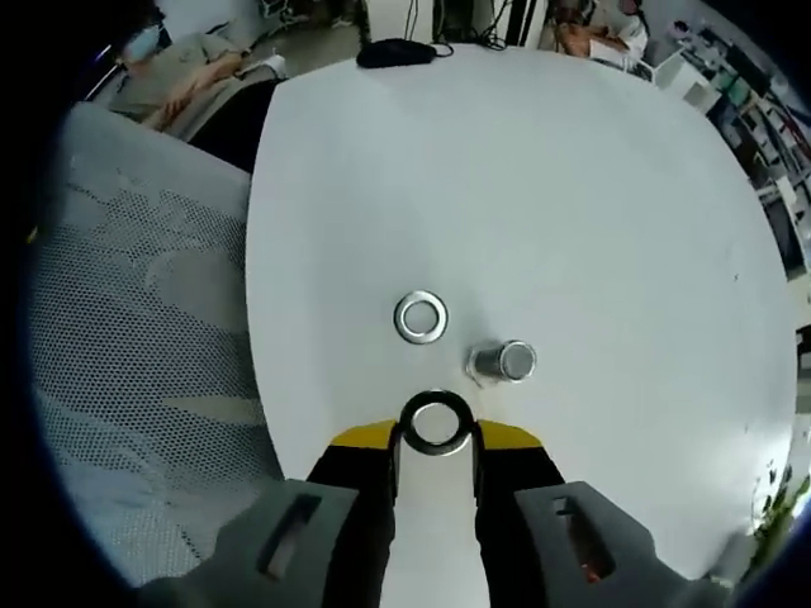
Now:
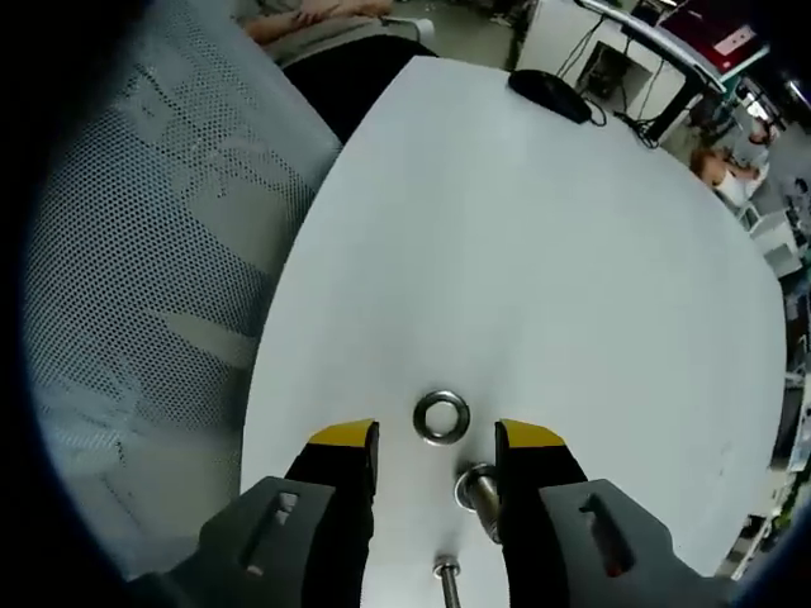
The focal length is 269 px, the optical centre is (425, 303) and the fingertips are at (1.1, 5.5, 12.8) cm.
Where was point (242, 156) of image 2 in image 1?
[178, 227]
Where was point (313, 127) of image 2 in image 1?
[224, 172]
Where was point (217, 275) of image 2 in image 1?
[206, 350]
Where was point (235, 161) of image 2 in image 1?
[174, 234]
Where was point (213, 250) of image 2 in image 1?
[192, 327]
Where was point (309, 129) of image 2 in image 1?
[221, 175]
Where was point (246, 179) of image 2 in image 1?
[189, 247]
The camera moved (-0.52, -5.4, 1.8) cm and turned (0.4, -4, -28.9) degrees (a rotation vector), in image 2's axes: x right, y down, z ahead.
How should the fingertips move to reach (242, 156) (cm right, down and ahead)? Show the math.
Same point in image 1: (178, 227)
Lens distortion: too large to triangulate
Estimated depth ≈ 14.5 cm
Right of the camera ≈ -14.0 cm
Down from the camera ≈ -11.2 cm
Offset = (right, down, depth) − fingertips = (-14.0, -11.2, 14.5) − (1.1, 5.5, 12.8) = (-15.1, -16.7, 1.7) cm
Would closing now pinch that exact spot? no
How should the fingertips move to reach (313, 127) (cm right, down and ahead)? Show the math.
Same point in image 1: (224, 172)
Lens distortion: too large to triangulate
Estimated depth ≈ 18.3 cm
Right of the camera ≈ -9.9 cm
Down from the camera ≈ -15.5 cm
Offset = (right, down, depth) − fingertips = (-9.9, -15.5, 18.3) − (1.1, 5.5, 12.8) = (-11.0, -21.0, 5.5) cm
Would closing now pinch that exact spot? no
